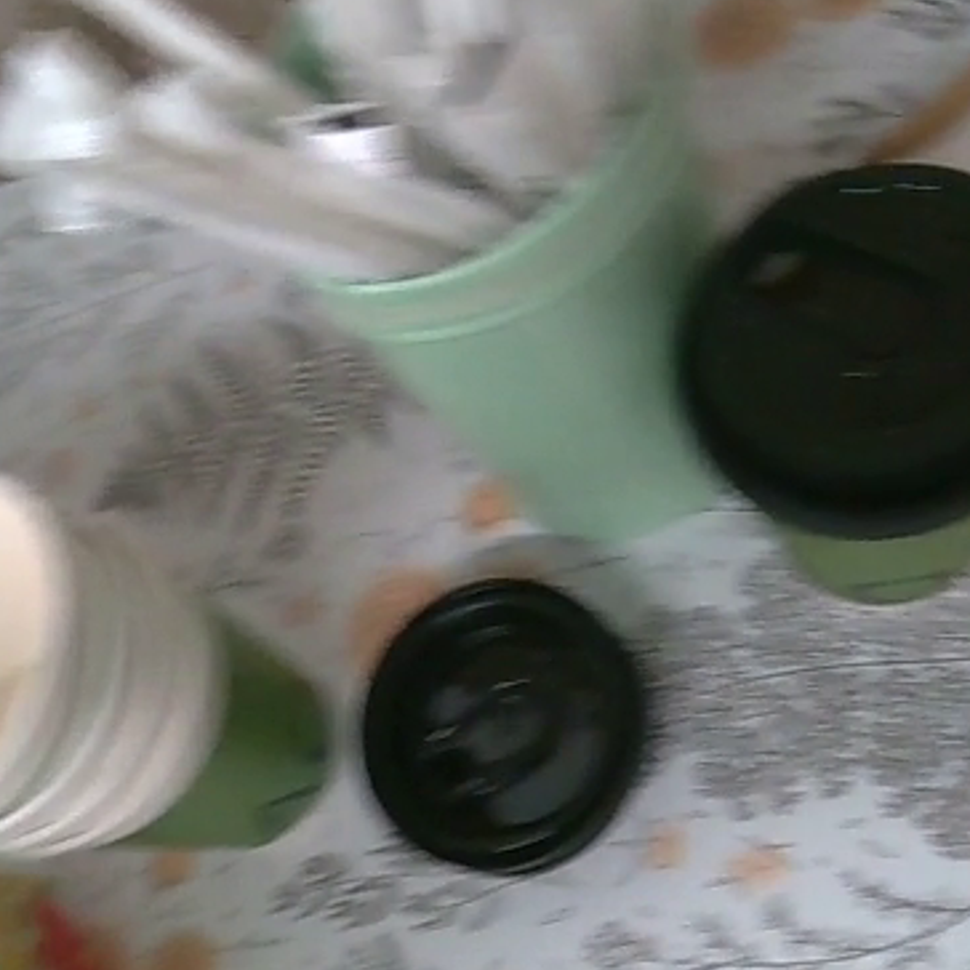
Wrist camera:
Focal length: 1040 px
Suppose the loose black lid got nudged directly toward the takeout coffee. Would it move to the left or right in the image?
right
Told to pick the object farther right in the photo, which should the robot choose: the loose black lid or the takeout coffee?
the takeout coffee
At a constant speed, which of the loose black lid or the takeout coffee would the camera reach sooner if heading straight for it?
the takeout coffee
